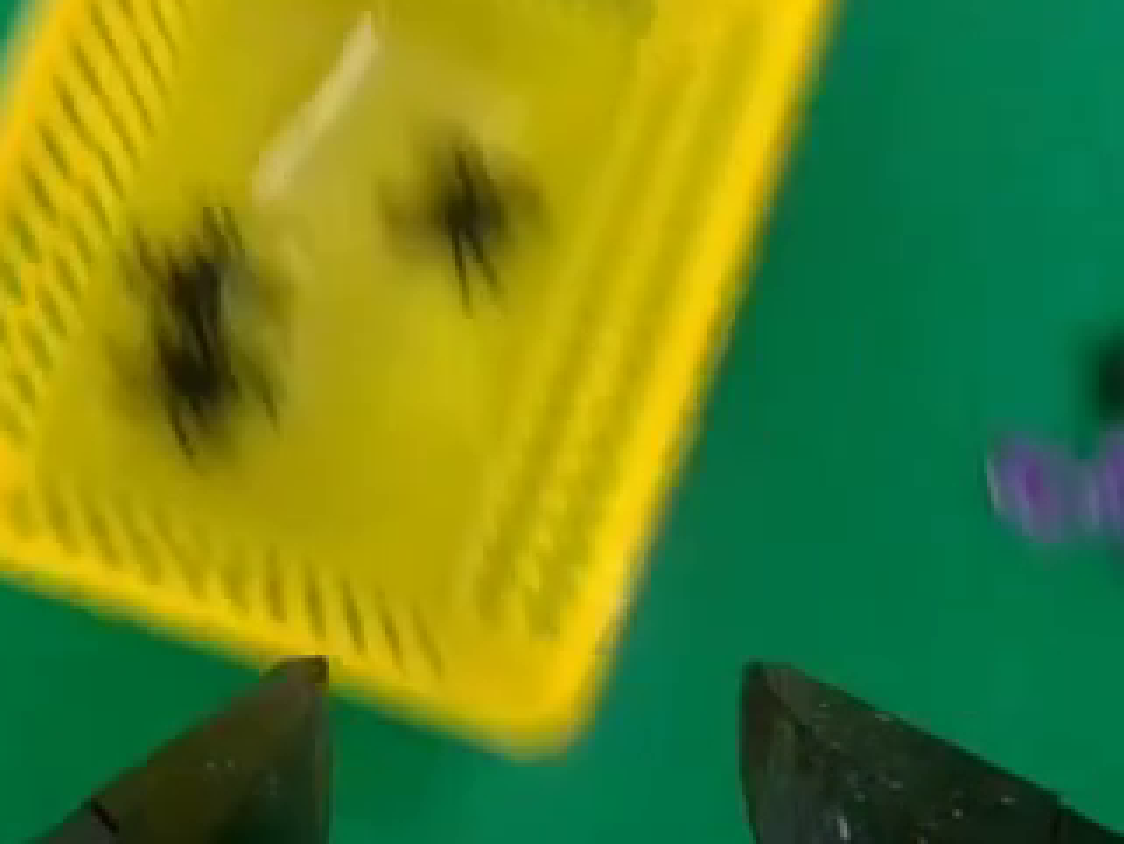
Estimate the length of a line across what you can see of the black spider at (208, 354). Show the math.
True size ~ 3.6 cm
Edge pixels: (186, 245), (224, 430)
Apparent size = sqrt((224 - 186)**2 + (430 - 245)**2) = 189 px
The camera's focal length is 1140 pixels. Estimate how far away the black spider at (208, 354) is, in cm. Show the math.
Depth = focal length * true size / apparent size = 1140 * 3.6 / 189 = 21.7 cm
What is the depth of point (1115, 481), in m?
0.260
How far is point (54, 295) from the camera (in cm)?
19.5
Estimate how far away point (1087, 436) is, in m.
0.260
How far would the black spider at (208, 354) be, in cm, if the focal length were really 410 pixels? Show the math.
Depth = focal length * true size / apparent size = 410 * 3.6 / 189 = 7.8 cm
